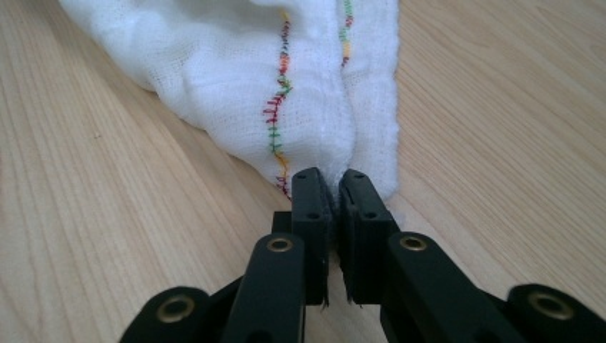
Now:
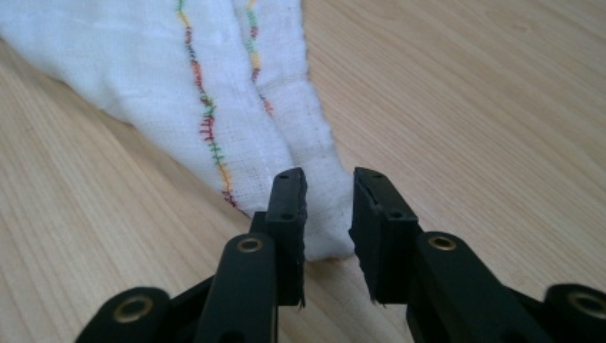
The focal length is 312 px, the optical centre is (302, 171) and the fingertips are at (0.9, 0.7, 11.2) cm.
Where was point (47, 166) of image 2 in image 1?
[114, 180]
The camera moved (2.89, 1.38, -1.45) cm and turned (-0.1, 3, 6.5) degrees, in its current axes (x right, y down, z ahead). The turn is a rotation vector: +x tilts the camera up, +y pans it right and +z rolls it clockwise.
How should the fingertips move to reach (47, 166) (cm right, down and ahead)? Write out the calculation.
Same point in image 1: (114, 180)
Lens distortion: small
Corrected for the turn = (114, 180) rotated by (0.1, -3, -6.5) degrees = (93, 203)
Disparity in x = 93 − 47 = 46 px
Pixels from centre = 93 − 302 = -209 px
Depth = (focal length × move right − pixels from centre × move ahead) ÷ disparity = (312 × 2.89 − (-209) × (-1.45)) ÷ 46 = (901.68 − 303.05) ÷ 46 = 598.63 ÷ 46 = 13.0 cm
Right of the camera = (x − centre x) × depth ÷ focal length = (47 − 302) × 13.0 ÷ 312 = -10.6 cm
Down from the camera = (y − centre y) × depth ÷ focal length = (166 − 171) × 13.0 ÷ 312 = -0.2 cm
From the fingertips = (right, down, depth) − fingertips = (-10.6, -0.2, 13.0) − (0.9, 0.7, 11.2) = (-11.5, -0.9, 1.8) cm
If I closed now, would that point be between the fingertips? no
